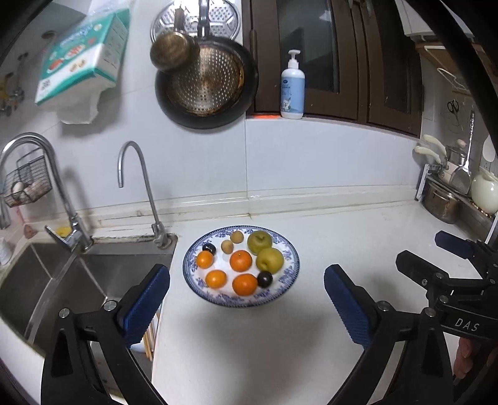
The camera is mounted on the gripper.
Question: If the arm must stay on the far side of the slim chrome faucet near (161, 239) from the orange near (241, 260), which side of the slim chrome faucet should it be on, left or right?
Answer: left

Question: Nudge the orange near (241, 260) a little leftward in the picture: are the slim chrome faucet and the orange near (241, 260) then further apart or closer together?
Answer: closer together

